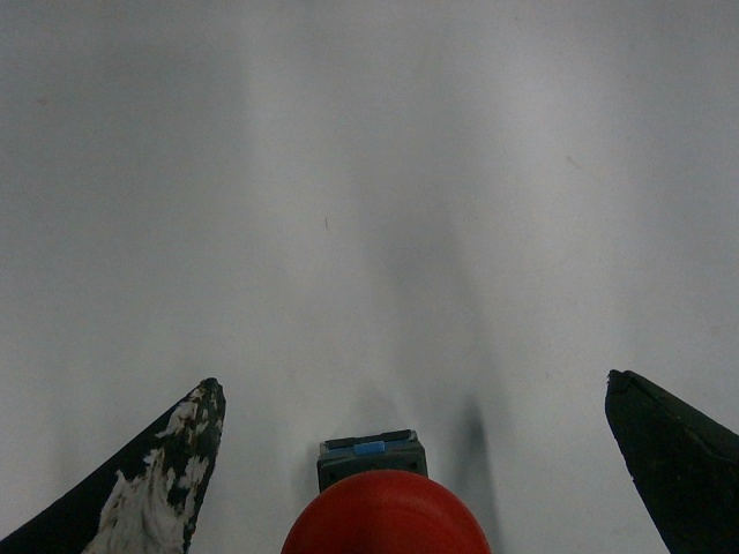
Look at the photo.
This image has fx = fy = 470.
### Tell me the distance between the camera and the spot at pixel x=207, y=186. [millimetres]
154 mm

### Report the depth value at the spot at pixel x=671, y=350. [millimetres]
149 mm

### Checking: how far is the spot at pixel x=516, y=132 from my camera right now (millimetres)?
162 mm

